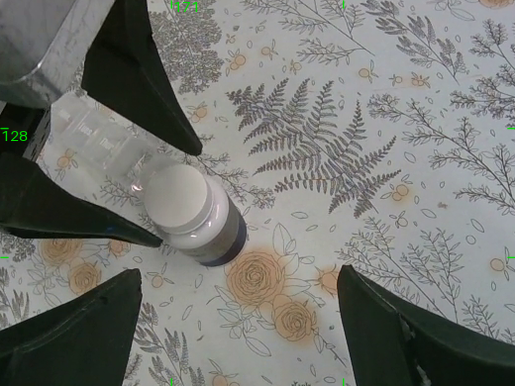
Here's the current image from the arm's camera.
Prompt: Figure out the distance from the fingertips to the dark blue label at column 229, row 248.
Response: Roughly 11.9 centimetres.

